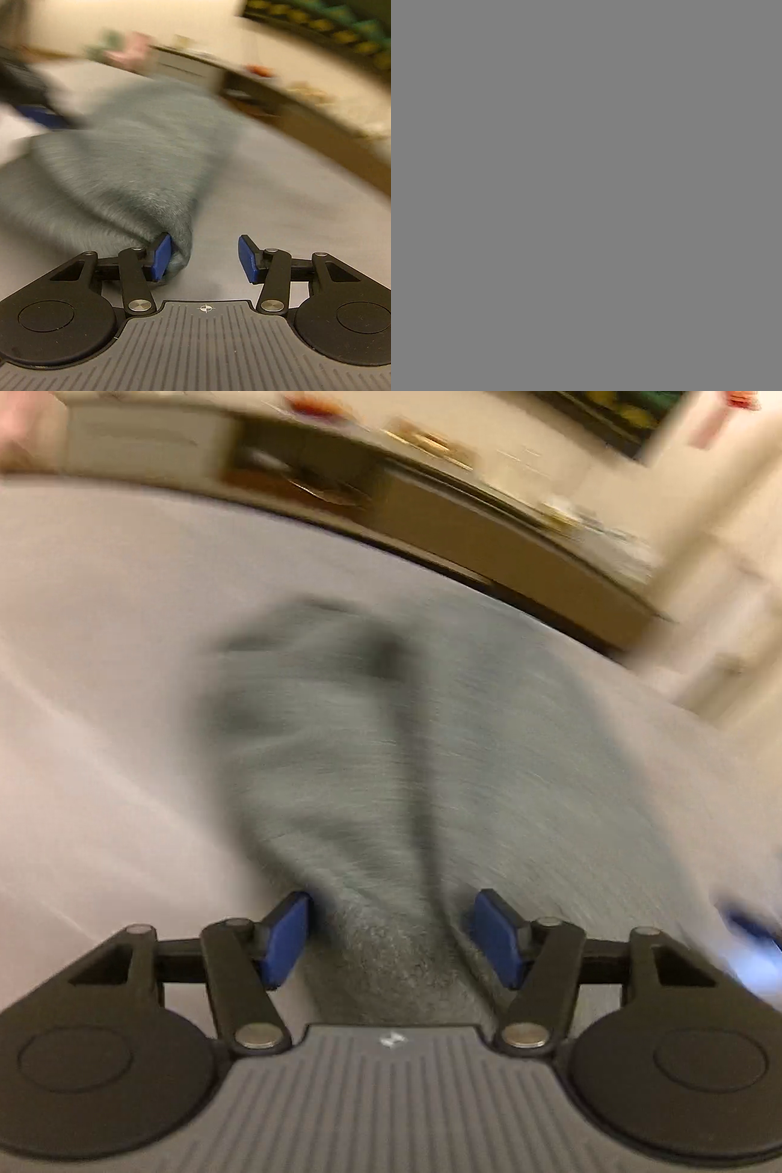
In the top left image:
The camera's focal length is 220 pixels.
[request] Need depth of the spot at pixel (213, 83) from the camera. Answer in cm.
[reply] It's about 141.9 cm away.
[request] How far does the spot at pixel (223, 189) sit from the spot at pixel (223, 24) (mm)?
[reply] roughly 1813 mm
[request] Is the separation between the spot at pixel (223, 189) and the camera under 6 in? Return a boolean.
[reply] false
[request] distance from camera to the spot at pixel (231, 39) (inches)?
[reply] Somewhere near 58.4 in.
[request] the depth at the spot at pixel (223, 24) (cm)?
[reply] It's roughly 144.0 cm from the lens.
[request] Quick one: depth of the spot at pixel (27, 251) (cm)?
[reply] About 14.1 cm from the camera.
